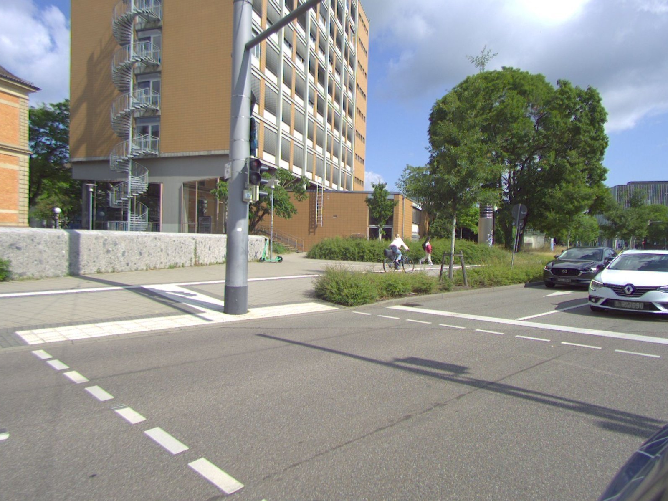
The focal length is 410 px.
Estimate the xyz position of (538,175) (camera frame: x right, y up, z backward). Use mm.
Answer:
(22874, 8045, -47477)

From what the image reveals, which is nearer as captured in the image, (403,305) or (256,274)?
(403,305)

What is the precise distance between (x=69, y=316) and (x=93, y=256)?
6.51 meters

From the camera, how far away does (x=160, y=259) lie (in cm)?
1568

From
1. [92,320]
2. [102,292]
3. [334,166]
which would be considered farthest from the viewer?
[334,166]

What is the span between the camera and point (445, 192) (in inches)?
546

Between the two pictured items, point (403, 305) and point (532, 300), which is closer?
point (403, 305)

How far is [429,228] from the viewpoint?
49159mm

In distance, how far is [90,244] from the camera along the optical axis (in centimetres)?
1315

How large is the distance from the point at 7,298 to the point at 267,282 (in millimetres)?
6608

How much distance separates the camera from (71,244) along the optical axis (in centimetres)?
1257

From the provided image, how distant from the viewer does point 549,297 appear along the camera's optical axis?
40.6 feet

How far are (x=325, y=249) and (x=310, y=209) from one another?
836 centimetres

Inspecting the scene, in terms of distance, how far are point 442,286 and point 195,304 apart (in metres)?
7.87

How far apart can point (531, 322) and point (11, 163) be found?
106ft

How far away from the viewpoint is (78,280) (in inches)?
453

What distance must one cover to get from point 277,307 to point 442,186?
25.2 ft

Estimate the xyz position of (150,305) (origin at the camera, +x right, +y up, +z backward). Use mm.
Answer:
(-3957, -1137, -8768)

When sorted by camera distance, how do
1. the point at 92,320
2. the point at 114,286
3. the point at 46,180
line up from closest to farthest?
the point at 92,320 < the point at 114,286 < the point at 46,180

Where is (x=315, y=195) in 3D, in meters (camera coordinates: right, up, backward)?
(-1.57, 4.46, -34.73)

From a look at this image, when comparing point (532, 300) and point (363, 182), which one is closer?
point (532, 300)

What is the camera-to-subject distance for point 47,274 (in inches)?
470

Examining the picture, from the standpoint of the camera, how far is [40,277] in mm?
11667
